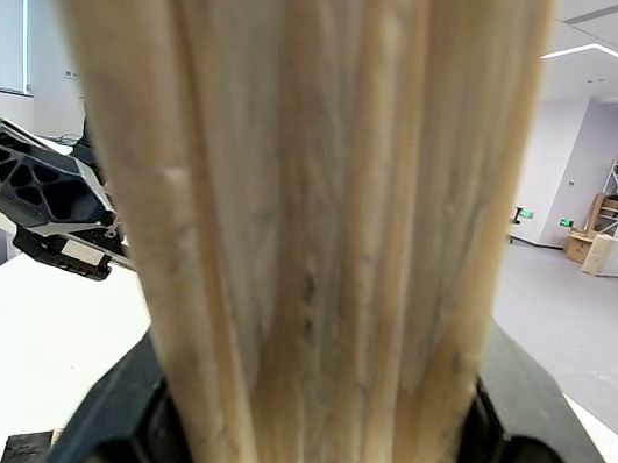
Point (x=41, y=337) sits 36.9 centimeters from the camera.
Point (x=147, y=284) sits 5.4 centimeters from the camera.
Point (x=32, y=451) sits 23.6 centimeters from the camera.
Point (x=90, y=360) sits 34.7 centimeters from the camera.
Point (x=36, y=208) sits 18.4 centimeters from the camera.
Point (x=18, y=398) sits 28.4 centimeters from the camera.
